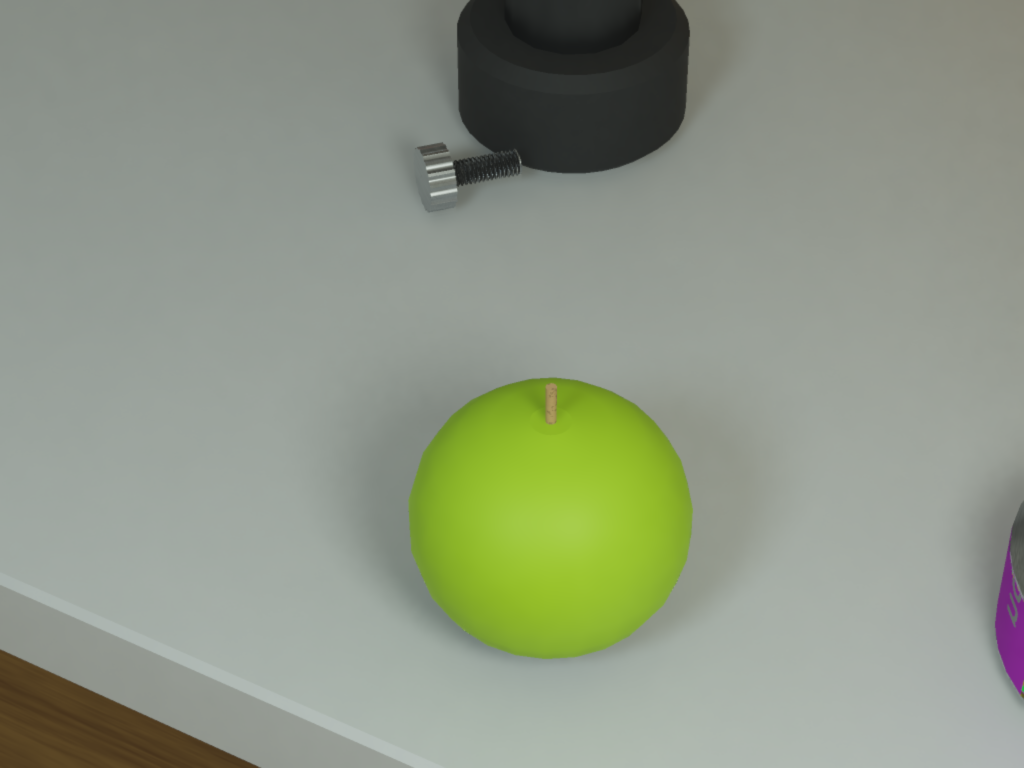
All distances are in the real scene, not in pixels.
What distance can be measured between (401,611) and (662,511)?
0.253 feet

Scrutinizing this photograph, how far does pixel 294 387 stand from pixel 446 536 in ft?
0.382

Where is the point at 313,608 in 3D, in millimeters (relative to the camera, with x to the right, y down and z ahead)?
(-48, 54, 570)

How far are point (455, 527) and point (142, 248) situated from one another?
0.190m

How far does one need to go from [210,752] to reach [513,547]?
87.2 centimetres

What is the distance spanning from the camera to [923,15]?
76.3cm

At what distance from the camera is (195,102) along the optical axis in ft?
2.391

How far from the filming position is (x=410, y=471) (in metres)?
0.605

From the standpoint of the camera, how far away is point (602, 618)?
20.76 inches

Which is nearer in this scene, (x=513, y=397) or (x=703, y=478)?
(x=513, y=397)

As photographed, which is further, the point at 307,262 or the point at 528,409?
the point at 307,262

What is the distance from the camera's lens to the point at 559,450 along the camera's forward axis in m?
0.523

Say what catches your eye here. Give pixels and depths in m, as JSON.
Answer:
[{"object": "bolt", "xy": [451, 174], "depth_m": 0.675}]

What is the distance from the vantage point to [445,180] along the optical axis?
0.675 m

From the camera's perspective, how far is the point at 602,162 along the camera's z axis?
0.694 meters

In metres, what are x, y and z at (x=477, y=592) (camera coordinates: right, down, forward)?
(-0.008, 0.046, 0.525)

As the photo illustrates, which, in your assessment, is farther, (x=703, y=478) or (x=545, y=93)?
(x=545, y=93)

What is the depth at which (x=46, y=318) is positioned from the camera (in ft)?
2.137
